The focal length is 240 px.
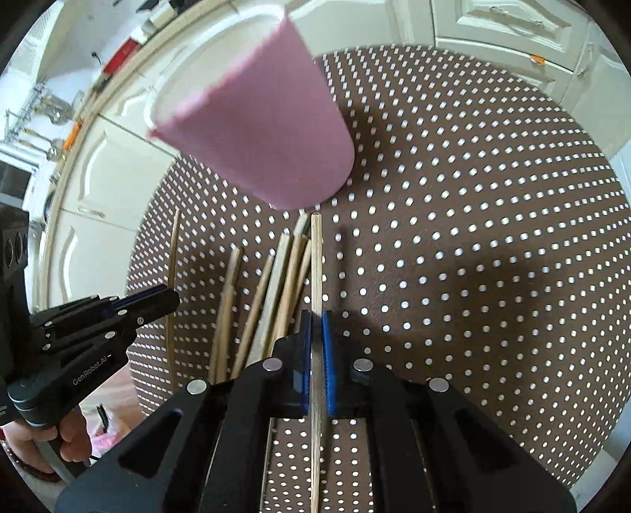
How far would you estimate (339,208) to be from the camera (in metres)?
0.157

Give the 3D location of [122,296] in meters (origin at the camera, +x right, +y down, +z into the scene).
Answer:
(-0.881, 0.180, 0.847)

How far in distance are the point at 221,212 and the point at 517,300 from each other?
23.1 centimetres

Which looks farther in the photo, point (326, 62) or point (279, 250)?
point (326, 62)

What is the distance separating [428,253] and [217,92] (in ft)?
0.434

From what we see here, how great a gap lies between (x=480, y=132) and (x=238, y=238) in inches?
7.91

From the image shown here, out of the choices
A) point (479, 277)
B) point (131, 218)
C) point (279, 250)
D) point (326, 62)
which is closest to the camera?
point (479, 277)

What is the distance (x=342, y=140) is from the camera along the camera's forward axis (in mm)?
130

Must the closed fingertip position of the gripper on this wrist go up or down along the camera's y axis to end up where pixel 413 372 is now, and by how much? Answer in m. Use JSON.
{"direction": "down", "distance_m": 0.032}

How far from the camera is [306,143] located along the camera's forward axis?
0.352 feet

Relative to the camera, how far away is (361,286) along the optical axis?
14.5cm

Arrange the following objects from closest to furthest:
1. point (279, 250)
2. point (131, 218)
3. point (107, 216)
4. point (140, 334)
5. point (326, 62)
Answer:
point (279, 250), point (326, 62), point (140, 334), point (107, 216), point (131, 218)

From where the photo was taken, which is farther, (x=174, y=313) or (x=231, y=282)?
(x=174, y=313)

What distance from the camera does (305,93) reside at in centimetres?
8.5

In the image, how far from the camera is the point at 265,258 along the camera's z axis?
0.173 metres

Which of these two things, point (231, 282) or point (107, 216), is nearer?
point (231, 282)

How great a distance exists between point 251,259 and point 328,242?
6.1cm

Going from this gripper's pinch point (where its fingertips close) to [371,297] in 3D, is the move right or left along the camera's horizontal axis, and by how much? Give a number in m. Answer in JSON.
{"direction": "right", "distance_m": 0.033}

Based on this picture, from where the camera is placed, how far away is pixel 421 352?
0.125m

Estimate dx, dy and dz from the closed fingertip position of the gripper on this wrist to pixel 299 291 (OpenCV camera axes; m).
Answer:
(-0.011, -0.014, 0.027)

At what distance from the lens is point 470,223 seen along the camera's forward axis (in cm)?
12.5

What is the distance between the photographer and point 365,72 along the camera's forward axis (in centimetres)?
16.7

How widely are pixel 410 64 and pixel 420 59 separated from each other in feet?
0.044

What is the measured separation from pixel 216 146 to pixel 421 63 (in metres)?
0.196

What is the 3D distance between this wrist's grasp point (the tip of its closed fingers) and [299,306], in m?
0.031

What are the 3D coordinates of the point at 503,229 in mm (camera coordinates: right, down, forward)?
(116, -17, 116)

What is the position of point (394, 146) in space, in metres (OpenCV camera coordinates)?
(0.055, -0.076, 0.149)
